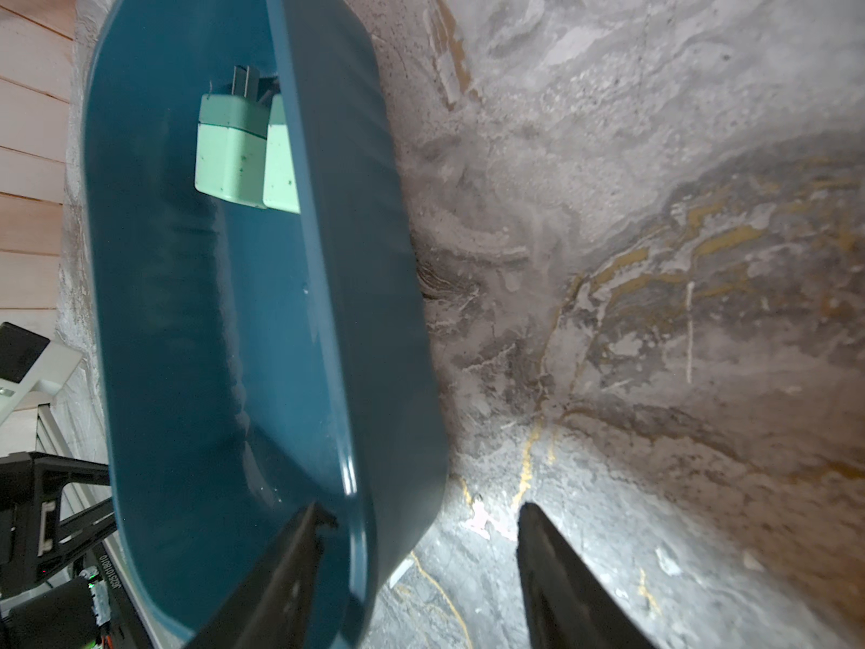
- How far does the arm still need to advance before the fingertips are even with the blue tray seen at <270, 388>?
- ~4.0 in
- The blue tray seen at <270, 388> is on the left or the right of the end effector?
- left
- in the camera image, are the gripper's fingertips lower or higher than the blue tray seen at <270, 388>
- lower
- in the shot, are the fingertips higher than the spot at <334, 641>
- yes
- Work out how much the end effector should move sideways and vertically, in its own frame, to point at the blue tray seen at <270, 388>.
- left 3.4 in; down 1.3 in
